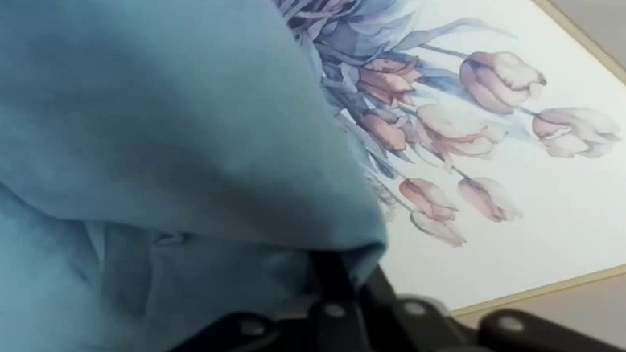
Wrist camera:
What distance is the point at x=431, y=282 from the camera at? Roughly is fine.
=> 56 cm
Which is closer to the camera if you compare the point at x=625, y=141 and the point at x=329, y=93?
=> The point at x=625, y=141
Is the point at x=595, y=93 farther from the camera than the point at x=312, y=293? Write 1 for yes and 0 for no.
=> 1
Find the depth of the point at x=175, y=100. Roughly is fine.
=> 13 cm
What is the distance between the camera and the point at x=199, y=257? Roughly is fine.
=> 16 cm
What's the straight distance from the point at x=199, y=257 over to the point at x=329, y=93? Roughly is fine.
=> 30 cm
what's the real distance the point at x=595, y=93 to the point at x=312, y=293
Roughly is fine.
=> 28 cm
